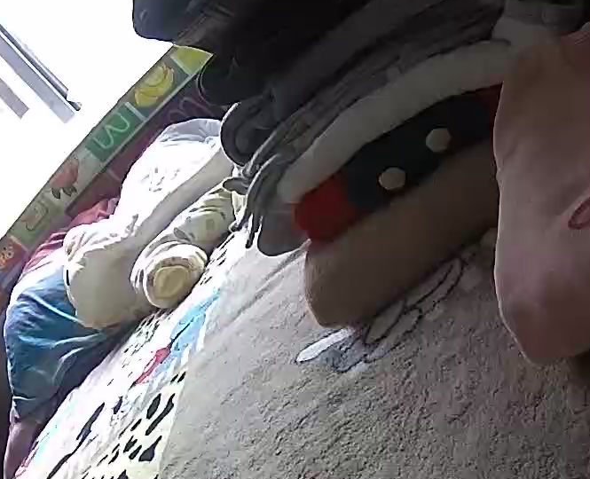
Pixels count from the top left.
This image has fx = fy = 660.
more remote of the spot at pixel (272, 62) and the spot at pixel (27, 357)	the spot at pixel (27, 357)
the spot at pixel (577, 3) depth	0.29 m
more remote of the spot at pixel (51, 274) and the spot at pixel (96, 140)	the spot at pixel (96, 140)
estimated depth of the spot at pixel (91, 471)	0.64 m
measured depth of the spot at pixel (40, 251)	1.72 m
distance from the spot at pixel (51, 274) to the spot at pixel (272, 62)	1.28 m
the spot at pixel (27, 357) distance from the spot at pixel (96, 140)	0.62 m
